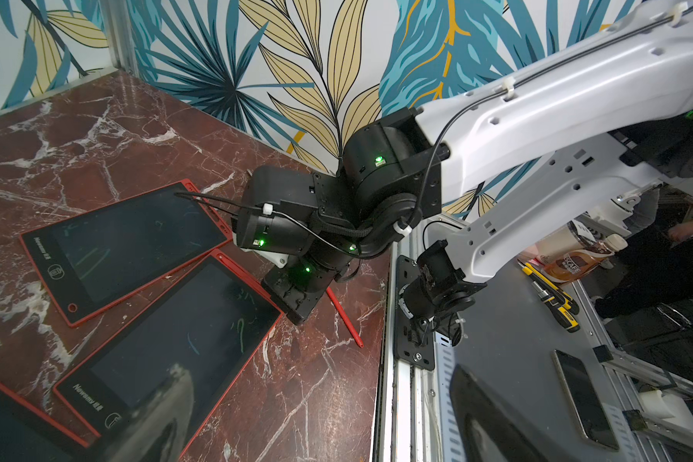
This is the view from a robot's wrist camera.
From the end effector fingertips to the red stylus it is 34 cm.
